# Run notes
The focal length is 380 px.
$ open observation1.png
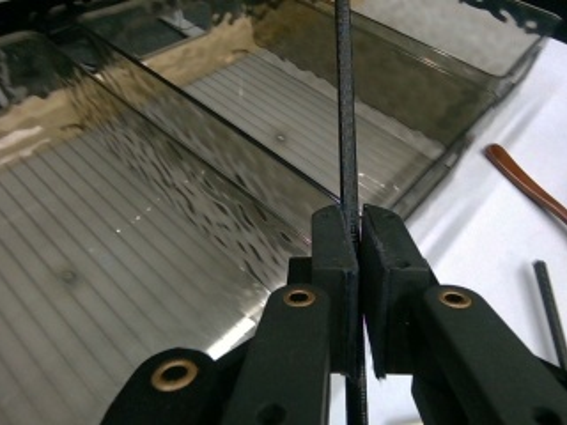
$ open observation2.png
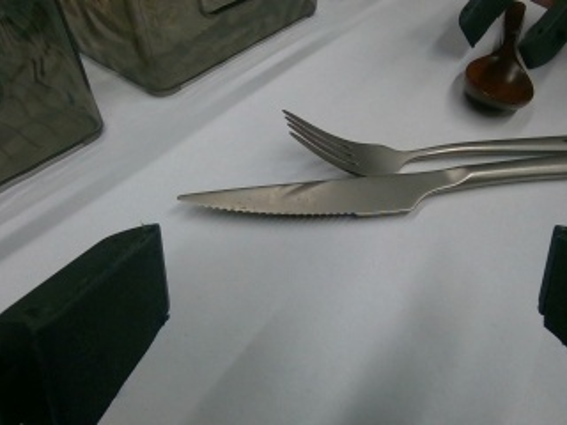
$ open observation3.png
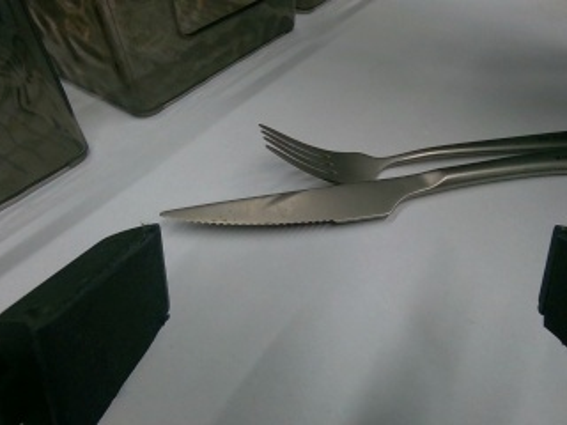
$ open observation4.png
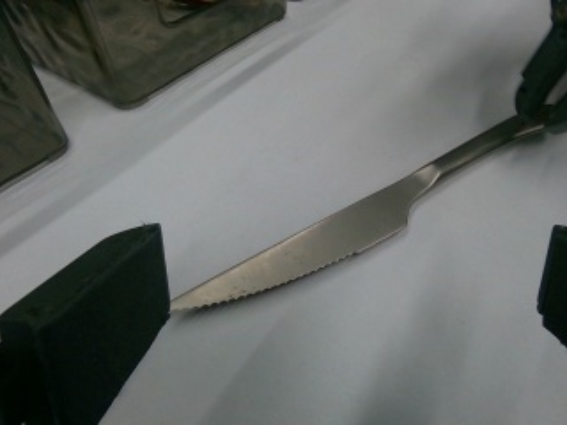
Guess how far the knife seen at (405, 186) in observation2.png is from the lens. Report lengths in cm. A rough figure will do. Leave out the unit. 16
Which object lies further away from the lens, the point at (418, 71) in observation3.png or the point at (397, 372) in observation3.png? point at (418, 71) in observation3.png
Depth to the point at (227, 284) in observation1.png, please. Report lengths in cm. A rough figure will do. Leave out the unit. 24
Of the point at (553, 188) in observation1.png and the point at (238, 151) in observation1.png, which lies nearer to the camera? point at (238, 151) in observation1.png
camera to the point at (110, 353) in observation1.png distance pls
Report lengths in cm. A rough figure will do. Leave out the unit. 21
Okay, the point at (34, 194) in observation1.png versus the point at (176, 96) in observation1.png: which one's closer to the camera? point at (176, 96) in observation1.png
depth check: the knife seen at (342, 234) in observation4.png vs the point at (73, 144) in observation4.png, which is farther point at (73, 144) in observation4.png
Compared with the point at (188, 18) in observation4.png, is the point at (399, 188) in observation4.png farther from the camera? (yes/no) No
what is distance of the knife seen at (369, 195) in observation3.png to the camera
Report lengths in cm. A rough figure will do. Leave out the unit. 17
